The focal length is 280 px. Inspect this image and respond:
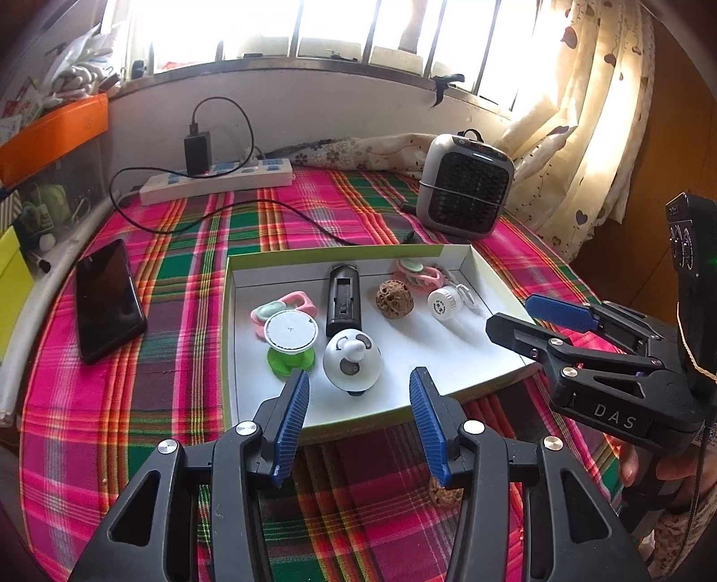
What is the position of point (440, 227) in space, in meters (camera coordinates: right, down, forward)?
(0.109, -0.103, 0.347)

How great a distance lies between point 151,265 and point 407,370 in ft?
0.892

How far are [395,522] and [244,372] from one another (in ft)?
0.449

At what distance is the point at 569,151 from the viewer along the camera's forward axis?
50.9cm

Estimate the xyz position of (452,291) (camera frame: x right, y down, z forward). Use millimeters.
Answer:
(81, -11, 226)

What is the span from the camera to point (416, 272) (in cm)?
24.7

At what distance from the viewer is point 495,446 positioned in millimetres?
66

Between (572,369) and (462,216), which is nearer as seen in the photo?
(572,369)

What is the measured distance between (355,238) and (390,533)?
11.07 inches

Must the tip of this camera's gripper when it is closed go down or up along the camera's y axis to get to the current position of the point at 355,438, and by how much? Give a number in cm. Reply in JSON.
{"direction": "down", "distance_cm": 4.8}

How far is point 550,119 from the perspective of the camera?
1.332ft

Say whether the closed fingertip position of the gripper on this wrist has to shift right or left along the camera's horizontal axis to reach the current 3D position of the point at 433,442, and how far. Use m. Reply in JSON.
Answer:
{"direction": "right", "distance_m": 0.024}

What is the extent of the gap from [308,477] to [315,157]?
490 millimetres

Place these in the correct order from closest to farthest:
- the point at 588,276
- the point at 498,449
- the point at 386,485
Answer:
the point at 498,449, the point at 386,485, the point at 588,276

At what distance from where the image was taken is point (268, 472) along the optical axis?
6.4cm

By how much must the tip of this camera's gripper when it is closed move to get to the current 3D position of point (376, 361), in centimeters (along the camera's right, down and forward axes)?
(1.3, 0.3, 5.3)

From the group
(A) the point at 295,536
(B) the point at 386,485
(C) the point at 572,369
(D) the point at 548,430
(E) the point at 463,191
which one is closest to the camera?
(C) the point at 572,369

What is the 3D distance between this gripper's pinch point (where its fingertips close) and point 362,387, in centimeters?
4.6

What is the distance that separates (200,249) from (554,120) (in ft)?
2.375

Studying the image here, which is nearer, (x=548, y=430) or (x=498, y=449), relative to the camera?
(x=498, y=449)

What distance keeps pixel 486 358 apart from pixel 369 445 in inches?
4.93

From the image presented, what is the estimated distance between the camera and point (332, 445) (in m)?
0.153

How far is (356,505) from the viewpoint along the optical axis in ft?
0.419

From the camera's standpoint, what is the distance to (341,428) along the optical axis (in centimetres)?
13.6

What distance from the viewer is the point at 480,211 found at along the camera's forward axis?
320 mm

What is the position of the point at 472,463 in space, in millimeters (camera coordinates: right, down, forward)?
(33, 46, 65)

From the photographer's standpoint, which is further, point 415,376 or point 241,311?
point 241,311
